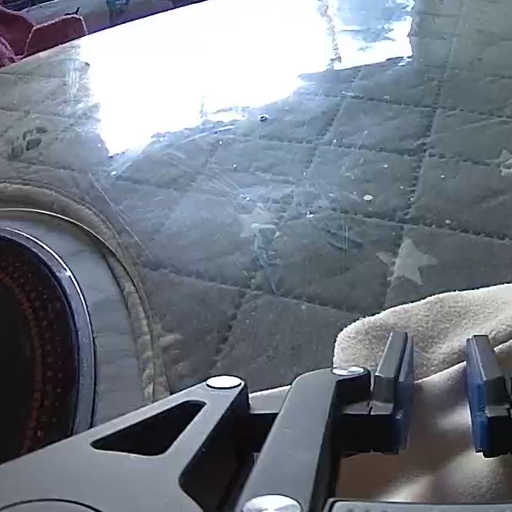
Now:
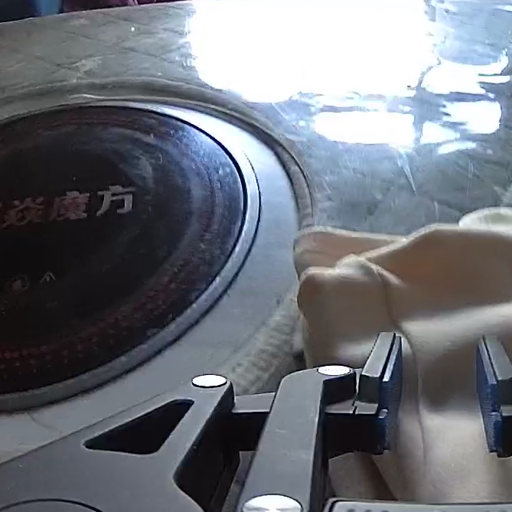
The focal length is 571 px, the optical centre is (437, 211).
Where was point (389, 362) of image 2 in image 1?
on the gripper
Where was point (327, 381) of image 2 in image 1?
on the gripper
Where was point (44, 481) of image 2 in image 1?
on the gripper
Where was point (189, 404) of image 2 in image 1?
on the gripper
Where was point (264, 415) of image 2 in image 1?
on the gripper
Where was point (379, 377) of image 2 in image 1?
on the gripper
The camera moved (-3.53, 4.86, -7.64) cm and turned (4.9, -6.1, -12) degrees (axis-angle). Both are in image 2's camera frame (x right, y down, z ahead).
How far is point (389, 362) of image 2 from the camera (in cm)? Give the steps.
Match in image 1: it moves with the camera, so can't triangulate
Depth by eye ≈ 12.9 cm
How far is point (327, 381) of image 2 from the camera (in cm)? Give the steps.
Match in image 1: it moves with the camera, so can't triangulate
Depth by eye ≈ 10.9 cm
